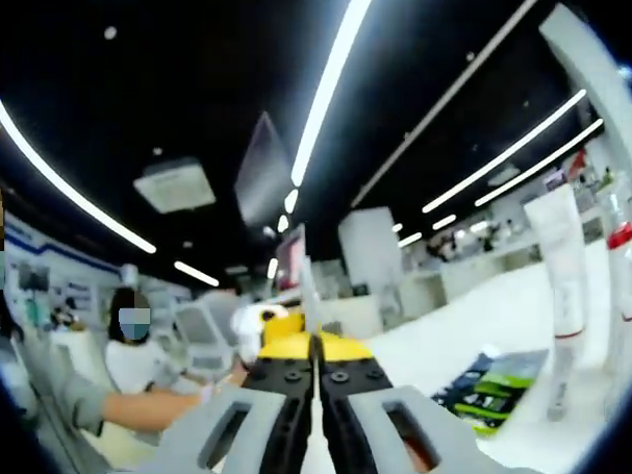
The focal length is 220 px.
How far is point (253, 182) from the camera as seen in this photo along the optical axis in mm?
1037

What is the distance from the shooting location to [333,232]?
206.72 inches

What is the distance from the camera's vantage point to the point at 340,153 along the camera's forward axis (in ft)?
10.43

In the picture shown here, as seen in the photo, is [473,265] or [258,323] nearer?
[258,323]

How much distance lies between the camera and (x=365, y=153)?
3.25m

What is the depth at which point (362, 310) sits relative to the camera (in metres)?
2.02

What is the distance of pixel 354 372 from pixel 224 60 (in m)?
2.26

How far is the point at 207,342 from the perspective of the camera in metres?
1.25

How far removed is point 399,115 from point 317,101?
1323mm

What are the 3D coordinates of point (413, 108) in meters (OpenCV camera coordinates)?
(1.271, -1.680, 2.335)

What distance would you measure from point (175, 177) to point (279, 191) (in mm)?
2201

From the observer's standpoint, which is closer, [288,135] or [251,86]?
[251,86]

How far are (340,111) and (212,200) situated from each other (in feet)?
7.15

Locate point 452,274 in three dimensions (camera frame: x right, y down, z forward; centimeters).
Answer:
(172.8, 47.4, 239.7)

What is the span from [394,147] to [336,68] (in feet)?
6.47

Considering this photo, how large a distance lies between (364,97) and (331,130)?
66.7 centimetres

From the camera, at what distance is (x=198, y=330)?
124.4 centimetres

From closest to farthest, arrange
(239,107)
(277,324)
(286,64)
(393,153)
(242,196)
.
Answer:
(277,324) → (242,196) → (286,64) → (239,107) → (393,153)

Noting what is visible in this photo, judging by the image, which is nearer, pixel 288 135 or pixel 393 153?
pixel 288 135

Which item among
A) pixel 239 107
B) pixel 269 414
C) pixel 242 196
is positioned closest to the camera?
pixel 269 414

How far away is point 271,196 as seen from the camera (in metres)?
0.90

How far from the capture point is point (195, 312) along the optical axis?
1.21 metres

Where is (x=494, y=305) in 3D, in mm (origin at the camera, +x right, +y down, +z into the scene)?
(468, 181, 421)
